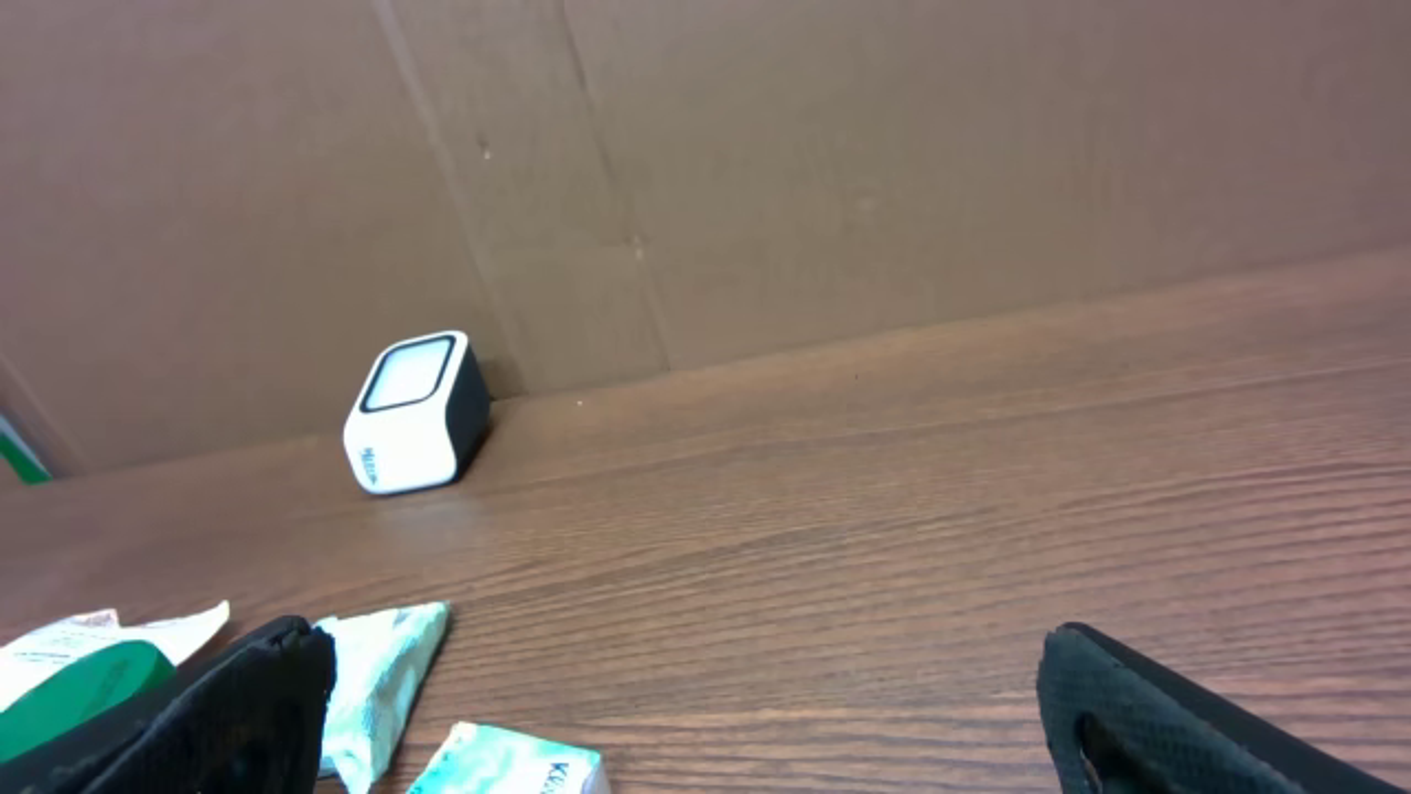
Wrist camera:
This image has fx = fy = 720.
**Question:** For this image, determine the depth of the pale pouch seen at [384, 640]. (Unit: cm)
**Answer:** 37.6 centimetres.

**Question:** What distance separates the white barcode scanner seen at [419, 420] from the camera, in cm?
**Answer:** Approximately 54.9 centimetres.

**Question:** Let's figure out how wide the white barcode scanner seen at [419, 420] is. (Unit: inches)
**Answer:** Looks like 4.6 inches.

